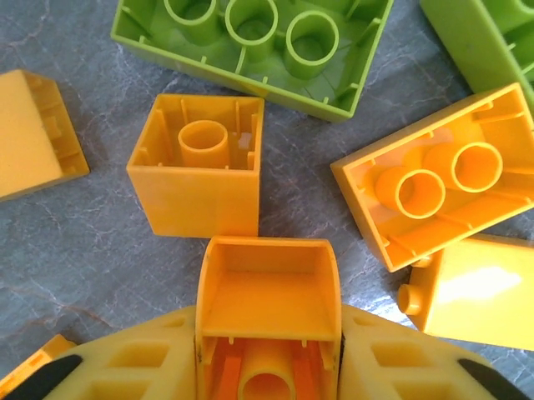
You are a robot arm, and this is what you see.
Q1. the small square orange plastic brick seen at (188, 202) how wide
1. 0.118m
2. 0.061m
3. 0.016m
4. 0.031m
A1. 4. 0.031m

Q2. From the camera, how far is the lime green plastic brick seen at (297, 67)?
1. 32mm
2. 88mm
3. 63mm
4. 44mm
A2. 2. 88mm

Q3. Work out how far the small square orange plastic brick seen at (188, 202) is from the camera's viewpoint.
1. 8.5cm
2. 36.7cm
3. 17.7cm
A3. 1. 8.5cm

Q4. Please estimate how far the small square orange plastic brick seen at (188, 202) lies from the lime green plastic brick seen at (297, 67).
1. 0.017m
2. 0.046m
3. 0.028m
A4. 2. 0.046m

